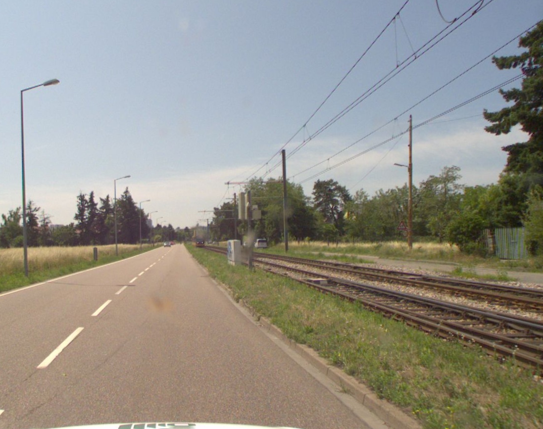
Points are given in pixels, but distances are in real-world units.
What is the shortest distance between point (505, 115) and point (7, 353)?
39400 mm

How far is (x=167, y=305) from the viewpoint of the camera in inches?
456

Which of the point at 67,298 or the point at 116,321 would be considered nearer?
the point at 116,321

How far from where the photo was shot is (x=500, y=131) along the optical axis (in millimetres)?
39108

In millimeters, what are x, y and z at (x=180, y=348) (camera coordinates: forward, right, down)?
(6688, -1338, 1900)

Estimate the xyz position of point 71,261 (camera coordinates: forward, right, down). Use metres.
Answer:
(30.14, -13.63, 3.06)

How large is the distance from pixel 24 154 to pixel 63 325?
13.8 m

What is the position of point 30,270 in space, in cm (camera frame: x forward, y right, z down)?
(2147, -1191, 273)

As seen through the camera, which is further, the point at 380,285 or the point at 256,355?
the point at 380,285

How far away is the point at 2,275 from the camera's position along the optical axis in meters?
18.2

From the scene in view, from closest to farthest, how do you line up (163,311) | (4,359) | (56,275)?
(4,359), (163,311), (56,275)

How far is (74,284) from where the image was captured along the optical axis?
1734 centimetres

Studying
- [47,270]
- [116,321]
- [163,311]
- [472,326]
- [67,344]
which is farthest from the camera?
[47,270]

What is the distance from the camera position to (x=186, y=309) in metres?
11.0

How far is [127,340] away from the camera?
719 centimetres

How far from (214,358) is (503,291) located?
1165cm

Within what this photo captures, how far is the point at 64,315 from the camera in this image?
31.2 feet

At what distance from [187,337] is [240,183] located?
43788 millimetres

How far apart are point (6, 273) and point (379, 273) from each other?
653 inches

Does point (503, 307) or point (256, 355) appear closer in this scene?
point (256, 355)

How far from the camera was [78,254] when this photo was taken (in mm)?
34853

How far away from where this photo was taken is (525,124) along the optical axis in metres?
36.6

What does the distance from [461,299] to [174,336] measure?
8350mm
